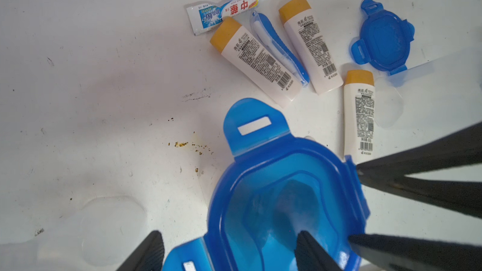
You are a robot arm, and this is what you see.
Operator: what sideways move puts the gripper in line with the toothbrush, in cm?
Robot: 7.5 cm right to line up with the toothbrush.
Operator: what sideways move puts the gripper in line with the toothpaste tube, in cm?
Robot: 0.8 cm right to line up with the toothpaste tube.
Operator: Where is the toothpaste tube vertically relative to where my hand is pointing, in the wrist camera image, in cm?
Robot: Nudge it 9.1 cm up.
Operator: Looking at this photo, what's the depth of the toothbrush, in cm?
Robot: It's 25.7 cm away.
Operator: Report the toothbrush's offset above or below the gripper's aim line in the gripper's frame. Use cm.
Robot: 5.2 cm up in the tool frame.
